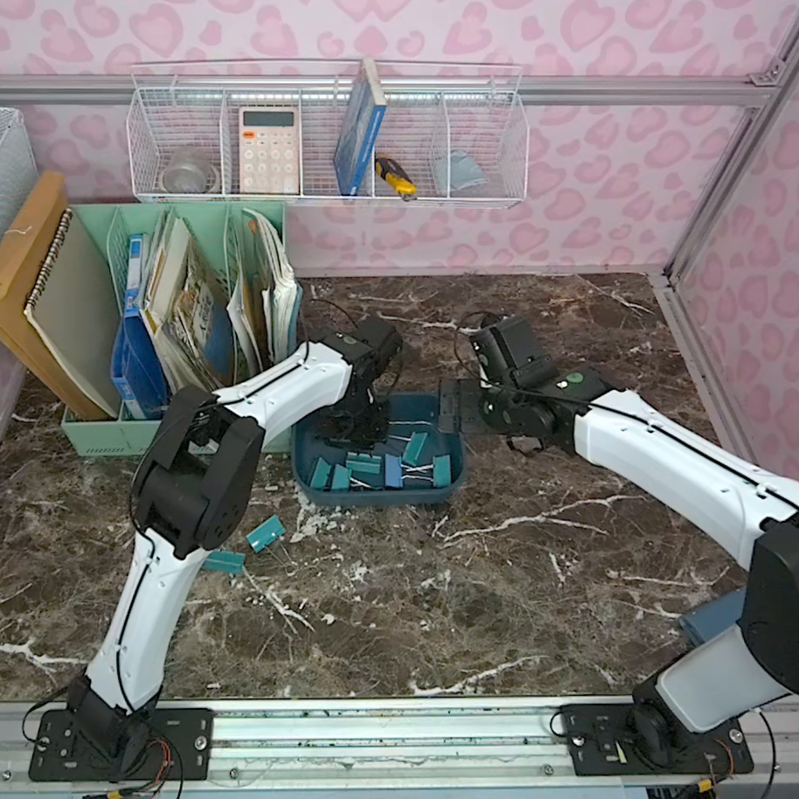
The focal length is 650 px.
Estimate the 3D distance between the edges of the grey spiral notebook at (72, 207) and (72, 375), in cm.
24.1
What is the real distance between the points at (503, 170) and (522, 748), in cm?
78.4
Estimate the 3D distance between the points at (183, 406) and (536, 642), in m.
0.559
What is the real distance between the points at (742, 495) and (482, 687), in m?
0.452
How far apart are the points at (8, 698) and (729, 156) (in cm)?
129.7
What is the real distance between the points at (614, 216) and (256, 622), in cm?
90.4
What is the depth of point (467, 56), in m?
0.953
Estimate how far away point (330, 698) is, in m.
0.782
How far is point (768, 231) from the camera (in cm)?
102.7
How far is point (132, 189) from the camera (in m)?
0.908
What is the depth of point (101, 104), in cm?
100.6
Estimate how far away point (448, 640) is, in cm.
82.4
